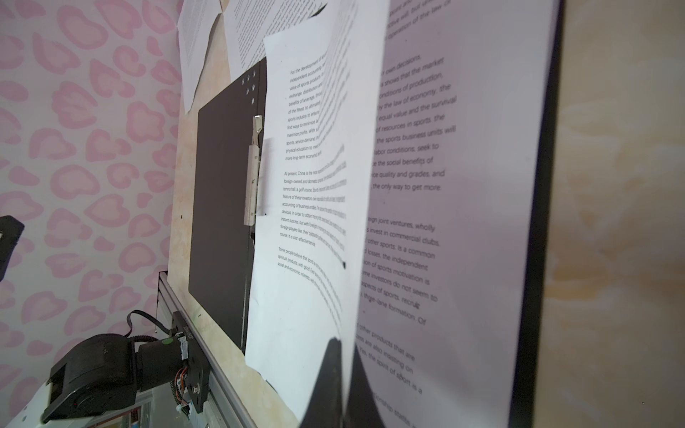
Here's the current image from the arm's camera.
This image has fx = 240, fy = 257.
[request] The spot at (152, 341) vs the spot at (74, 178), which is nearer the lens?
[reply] spot at (152, 341)
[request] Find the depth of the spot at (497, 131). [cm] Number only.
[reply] 10.0
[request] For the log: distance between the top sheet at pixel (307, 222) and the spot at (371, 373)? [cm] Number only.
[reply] 10.6
